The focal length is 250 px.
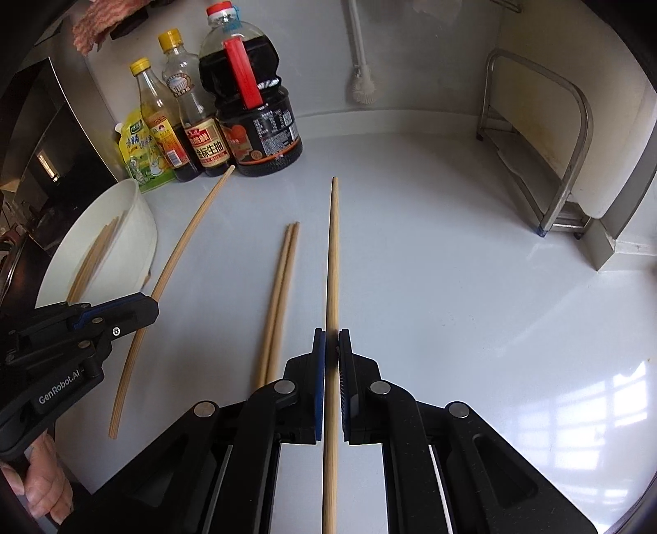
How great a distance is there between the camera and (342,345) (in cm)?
10.6

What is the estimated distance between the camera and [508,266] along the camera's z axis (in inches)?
7.52

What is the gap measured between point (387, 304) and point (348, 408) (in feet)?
0.428

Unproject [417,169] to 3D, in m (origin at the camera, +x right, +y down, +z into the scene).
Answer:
(0.109, -0.137, 0.278)

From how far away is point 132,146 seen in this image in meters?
0.327

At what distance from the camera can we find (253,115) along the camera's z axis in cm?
24.1

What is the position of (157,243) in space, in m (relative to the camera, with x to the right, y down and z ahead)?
(-0.240, -0.050, 0.290)

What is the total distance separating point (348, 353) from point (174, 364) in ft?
0.609

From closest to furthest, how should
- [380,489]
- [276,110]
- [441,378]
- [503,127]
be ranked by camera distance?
1. [380,489]
2. [441,378]
3. [276,110]
4. [503,127]

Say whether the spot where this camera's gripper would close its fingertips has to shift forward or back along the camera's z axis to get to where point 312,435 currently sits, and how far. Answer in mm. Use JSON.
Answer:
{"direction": "back", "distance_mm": 65}

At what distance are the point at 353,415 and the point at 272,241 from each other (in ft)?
0.683

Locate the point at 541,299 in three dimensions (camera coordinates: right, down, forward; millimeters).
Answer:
(192, 18, 168)

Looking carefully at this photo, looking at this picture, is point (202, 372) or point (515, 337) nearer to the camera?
point (515, 337)

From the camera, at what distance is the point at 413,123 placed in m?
0.317

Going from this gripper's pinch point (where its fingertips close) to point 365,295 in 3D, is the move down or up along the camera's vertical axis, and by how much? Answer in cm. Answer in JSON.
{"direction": "up", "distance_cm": 2.4}

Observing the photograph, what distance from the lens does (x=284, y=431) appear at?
0.063 meters

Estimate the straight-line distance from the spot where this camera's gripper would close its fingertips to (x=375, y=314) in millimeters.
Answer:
71

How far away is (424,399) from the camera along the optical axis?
152mm

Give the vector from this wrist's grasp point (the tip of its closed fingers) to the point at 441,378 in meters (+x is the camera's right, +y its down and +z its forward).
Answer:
(0.078, 0.033, 0.028)

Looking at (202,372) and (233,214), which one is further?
(233,214)

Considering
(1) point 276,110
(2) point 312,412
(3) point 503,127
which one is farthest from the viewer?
(3) point 503,127

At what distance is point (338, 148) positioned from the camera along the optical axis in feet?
1.071

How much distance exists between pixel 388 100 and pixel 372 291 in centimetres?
29.6

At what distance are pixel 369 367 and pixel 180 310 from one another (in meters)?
0.214

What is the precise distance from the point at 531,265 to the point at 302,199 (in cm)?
25.6

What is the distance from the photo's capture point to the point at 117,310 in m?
0.104

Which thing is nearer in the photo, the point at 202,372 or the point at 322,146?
the point at 202,372
